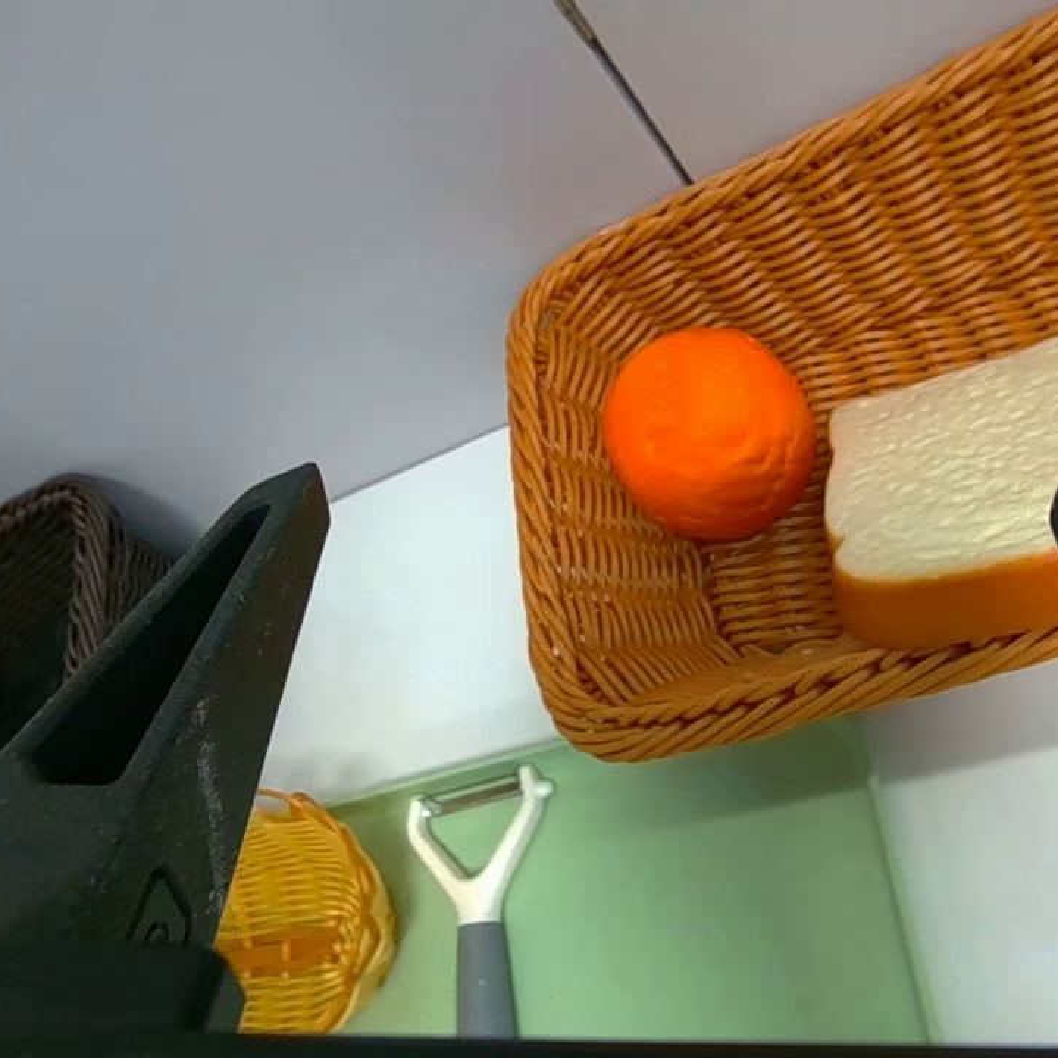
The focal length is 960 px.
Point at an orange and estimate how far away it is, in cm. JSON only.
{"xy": [710, 445], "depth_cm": 31.8}
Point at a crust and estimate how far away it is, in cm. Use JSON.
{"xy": [1011, 597], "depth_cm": 23.3}
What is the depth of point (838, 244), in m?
0.354
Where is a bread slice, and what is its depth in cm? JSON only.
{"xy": [958, 445], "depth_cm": 28.5}
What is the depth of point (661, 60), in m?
0.302
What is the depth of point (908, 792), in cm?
33.5
